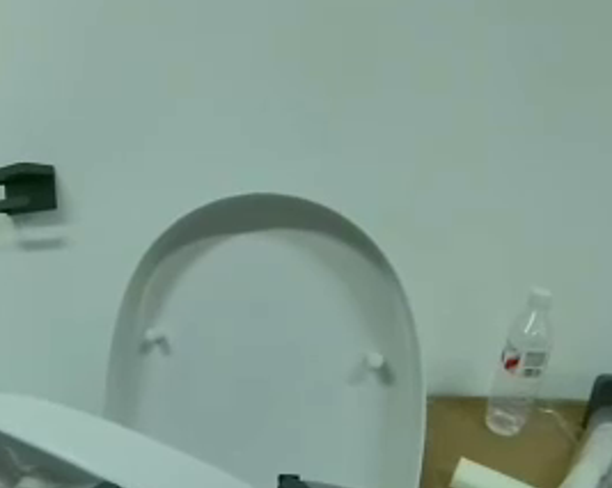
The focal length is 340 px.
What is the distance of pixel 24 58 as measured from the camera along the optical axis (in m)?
0.61

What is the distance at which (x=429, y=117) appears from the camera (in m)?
0.58

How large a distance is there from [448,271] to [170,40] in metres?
0.64

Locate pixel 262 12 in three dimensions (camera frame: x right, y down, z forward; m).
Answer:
(-0.054, -0.415, 0.588)

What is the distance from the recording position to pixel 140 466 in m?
0.09

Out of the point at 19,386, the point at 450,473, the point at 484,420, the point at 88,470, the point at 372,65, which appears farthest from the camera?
the point at 19,386

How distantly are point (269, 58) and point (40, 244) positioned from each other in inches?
24.29

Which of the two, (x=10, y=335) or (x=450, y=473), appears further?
(x=10, y=335)

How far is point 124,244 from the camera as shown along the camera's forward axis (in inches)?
24.44

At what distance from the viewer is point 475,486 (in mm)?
340

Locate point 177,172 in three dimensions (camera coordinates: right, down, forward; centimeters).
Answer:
(-22.7, -13.7, 61.0)

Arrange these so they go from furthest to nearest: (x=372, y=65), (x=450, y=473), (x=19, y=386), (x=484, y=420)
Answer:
(x=19, y=386) > (x=372, y=65) > (x=484, y=420) > (x=450, y=473)

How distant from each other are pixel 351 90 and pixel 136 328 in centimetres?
50.2

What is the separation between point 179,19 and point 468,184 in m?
0.58

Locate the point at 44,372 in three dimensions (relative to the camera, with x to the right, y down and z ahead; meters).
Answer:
(-0.635, 0.305, 0.647)

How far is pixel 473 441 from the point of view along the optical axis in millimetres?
469

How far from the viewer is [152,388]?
37.1 centimetres

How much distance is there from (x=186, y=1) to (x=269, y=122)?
29.9 cm

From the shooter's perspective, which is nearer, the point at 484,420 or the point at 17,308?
the point at 484,420

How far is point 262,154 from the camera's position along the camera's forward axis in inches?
23.68

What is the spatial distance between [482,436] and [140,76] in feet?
2.79

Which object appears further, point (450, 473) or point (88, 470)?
point (450, 473)

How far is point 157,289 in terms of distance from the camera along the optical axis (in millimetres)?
385
